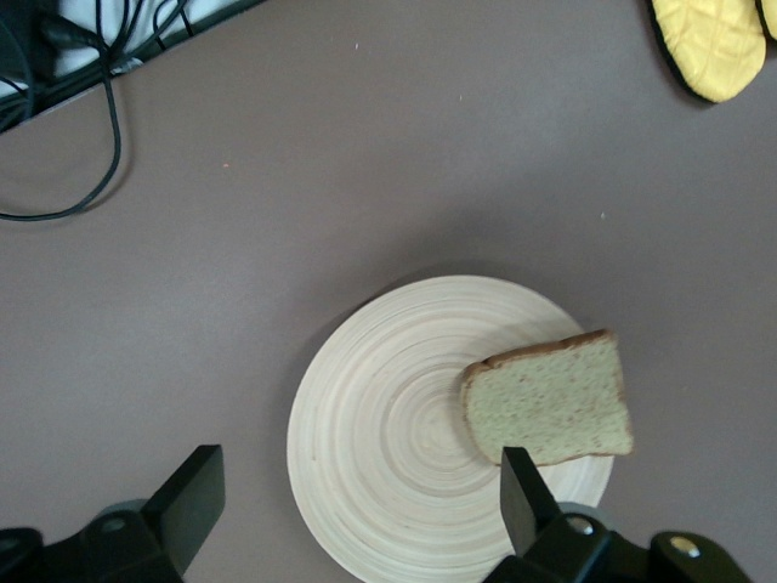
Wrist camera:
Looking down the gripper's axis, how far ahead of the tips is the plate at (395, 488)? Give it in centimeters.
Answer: Looks like 26.9 cm.
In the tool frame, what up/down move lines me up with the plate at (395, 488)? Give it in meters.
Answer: You'd move 0.144 m down.
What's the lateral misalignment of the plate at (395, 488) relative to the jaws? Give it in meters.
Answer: Approximately 0.012 m to the right.
